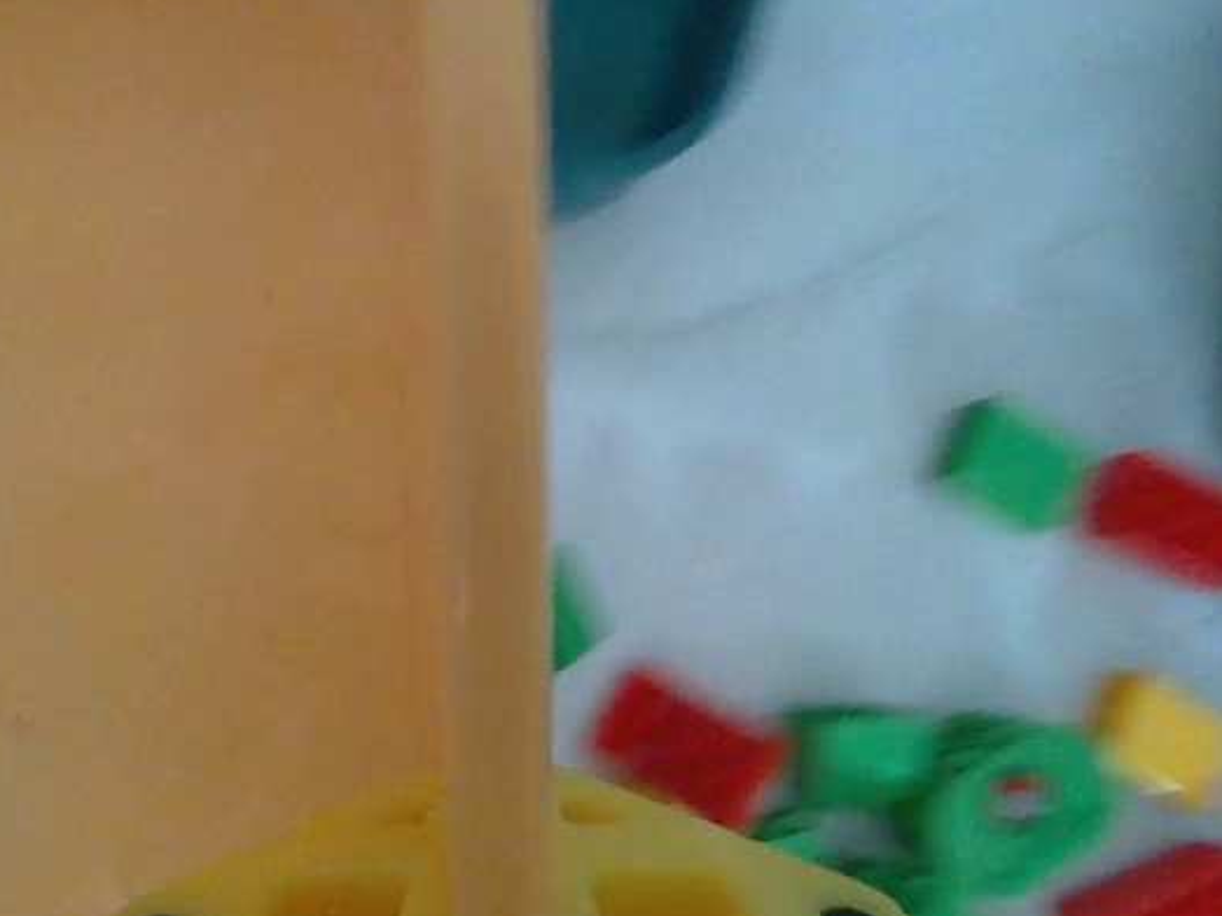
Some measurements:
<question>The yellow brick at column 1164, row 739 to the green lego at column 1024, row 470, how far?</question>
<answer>9.7 cm</answer>
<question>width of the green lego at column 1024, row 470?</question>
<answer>4.5 cm</answer>
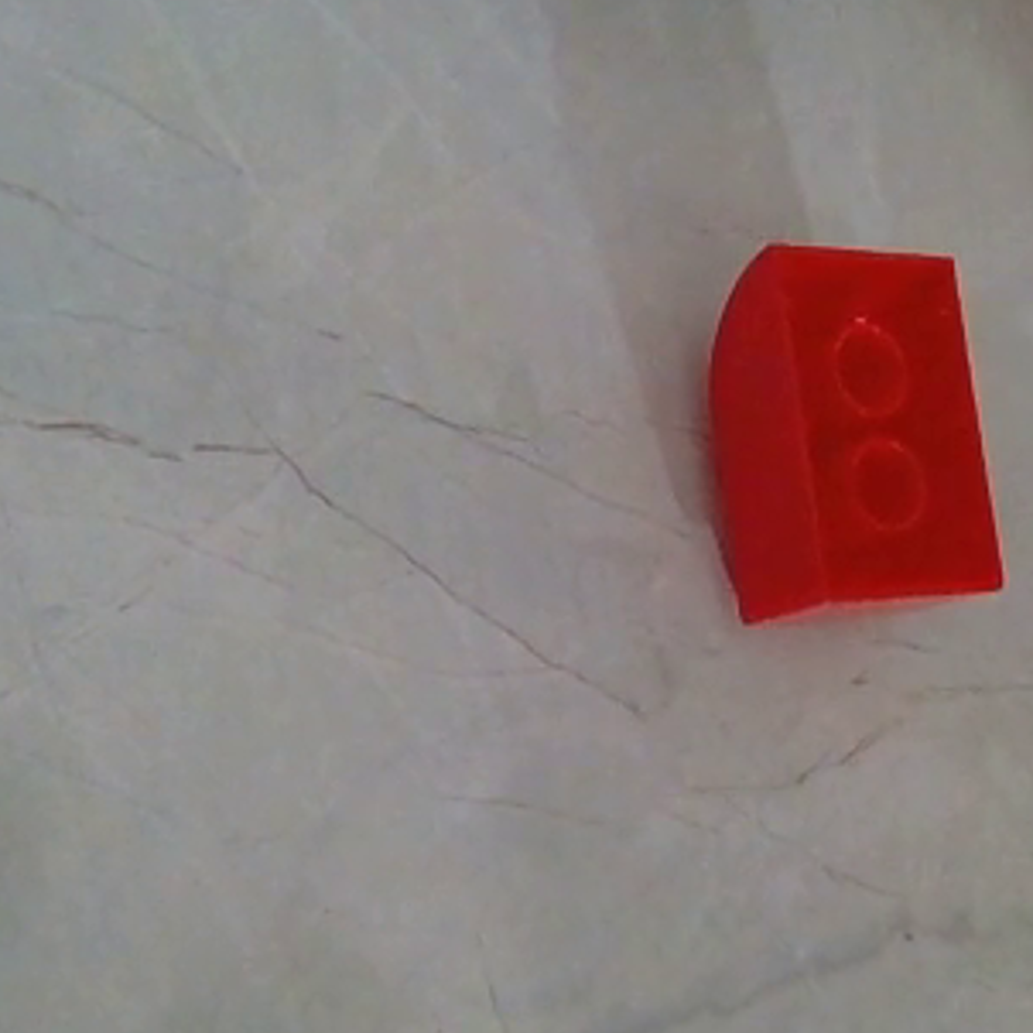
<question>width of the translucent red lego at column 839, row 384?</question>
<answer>3.7 cm</answer>
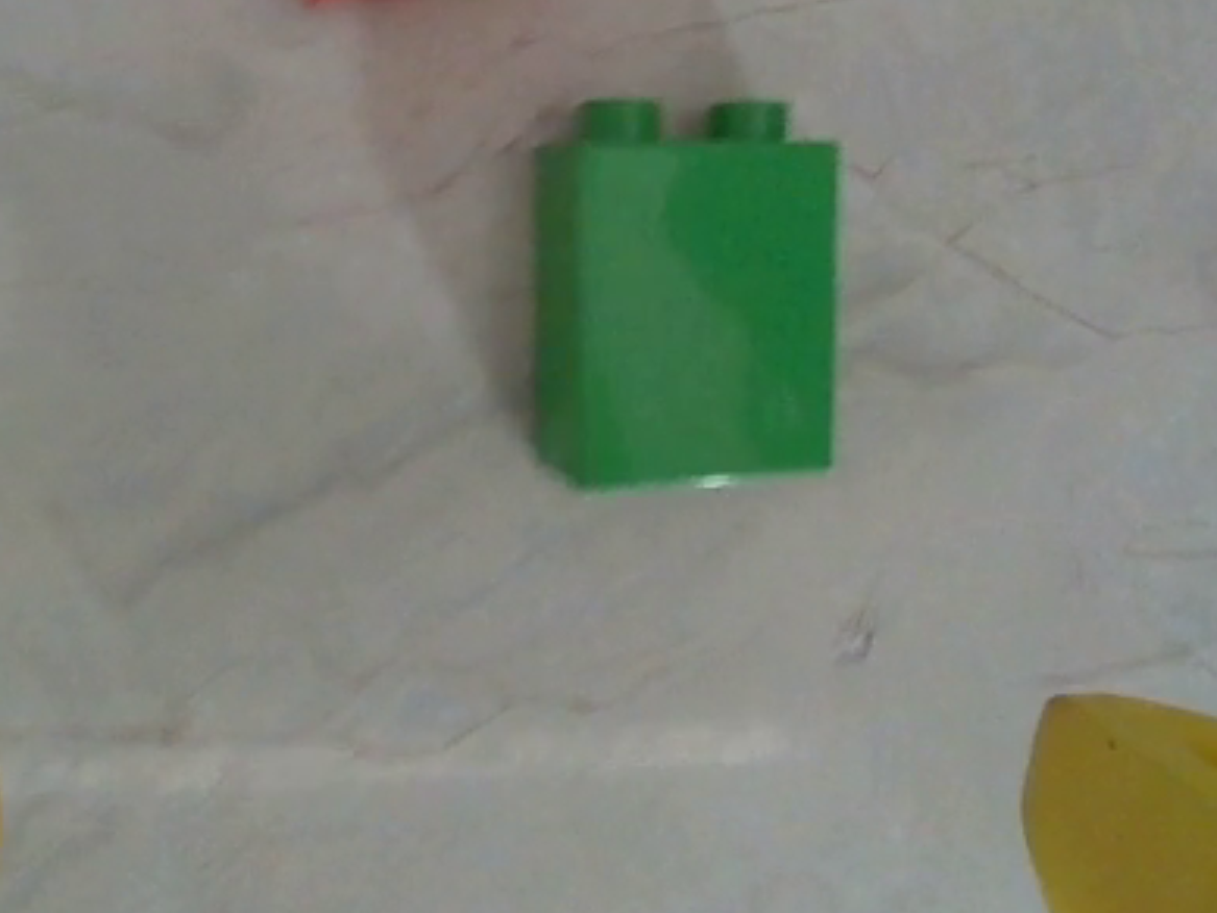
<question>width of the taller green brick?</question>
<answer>3.3 cm</answer>
